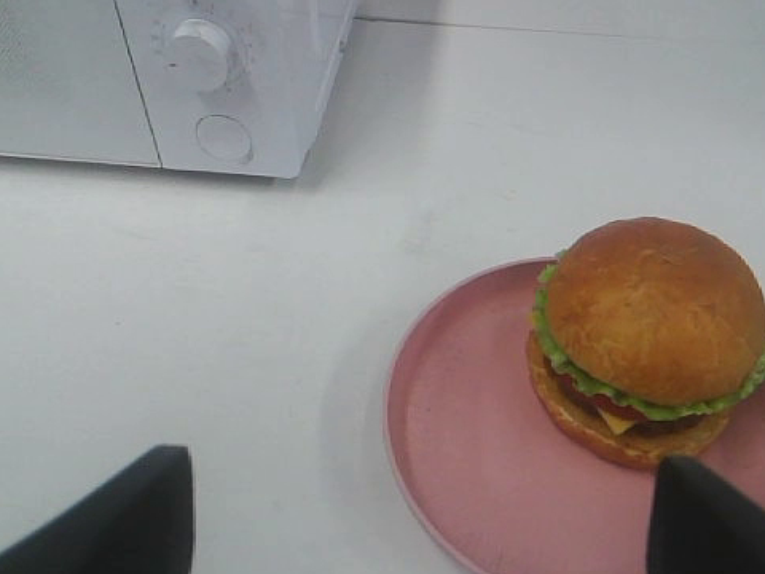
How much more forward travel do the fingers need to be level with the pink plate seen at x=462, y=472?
approximately 22.9 centimetres

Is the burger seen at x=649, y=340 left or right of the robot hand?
right

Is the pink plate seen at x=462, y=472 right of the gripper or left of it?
right

